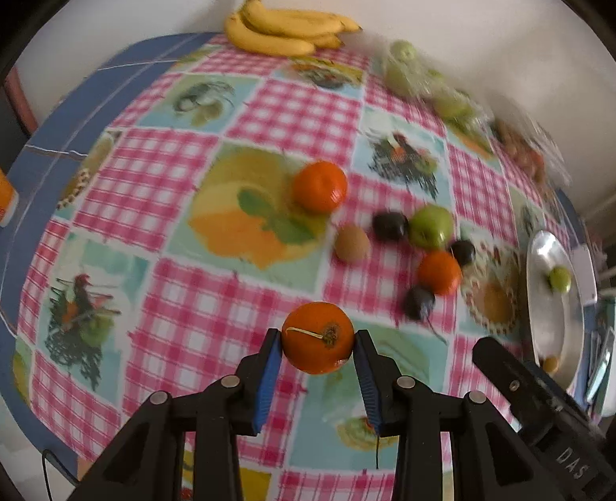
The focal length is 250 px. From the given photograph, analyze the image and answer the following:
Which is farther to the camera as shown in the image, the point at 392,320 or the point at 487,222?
the point at 487,222

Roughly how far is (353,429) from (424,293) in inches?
4.40

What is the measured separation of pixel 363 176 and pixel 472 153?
8.27 inches

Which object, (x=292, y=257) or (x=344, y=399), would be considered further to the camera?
(x=292, y=257)

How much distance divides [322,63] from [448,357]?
16.49 inches

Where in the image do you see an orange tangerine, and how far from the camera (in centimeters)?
(318, 336), 10.1 centimeters

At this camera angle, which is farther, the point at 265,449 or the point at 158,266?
the point at 158,266

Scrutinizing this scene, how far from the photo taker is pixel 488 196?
9.96 inches

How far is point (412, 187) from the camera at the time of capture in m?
0.226

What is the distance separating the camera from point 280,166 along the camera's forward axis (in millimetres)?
206

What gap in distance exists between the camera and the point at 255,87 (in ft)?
0.810

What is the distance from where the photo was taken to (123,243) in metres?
0.157

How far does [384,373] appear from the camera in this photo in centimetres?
7.3

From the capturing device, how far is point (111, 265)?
14.8 centimetres

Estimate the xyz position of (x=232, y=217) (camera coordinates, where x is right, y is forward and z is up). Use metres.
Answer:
(-0.058, 0.181, 0.026)

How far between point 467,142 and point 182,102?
39.0 cm

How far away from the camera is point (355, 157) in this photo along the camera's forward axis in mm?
226

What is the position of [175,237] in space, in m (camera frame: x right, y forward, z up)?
(-0.101, 0.167, 0.011)
